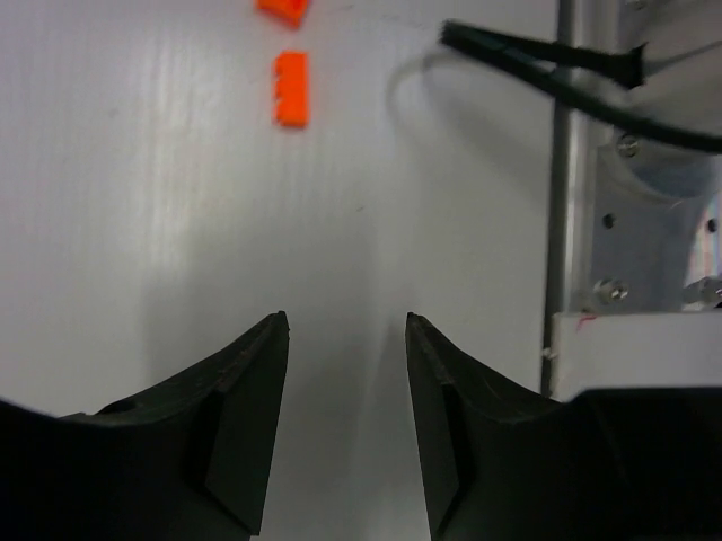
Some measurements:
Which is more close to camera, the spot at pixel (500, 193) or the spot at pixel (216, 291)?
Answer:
The spot at pixel (216, 291).
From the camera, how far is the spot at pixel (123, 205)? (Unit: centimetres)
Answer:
14.4 cm.
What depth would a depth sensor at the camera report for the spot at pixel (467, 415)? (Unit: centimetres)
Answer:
6.6 cm.
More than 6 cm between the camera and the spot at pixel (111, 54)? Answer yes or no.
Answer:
Yes.
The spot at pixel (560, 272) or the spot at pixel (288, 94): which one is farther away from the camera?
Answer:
The spot at pixel (560, 272).
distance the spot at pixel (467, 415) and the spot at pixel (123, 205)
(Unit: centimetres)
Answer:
13.0 cm.
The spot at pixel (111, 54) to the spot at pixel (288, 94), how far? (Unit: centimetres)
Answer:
5.7 cm.
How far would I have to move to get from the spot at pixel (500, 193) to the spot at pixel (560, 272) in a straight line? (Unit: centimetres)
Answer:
4.4 cm.
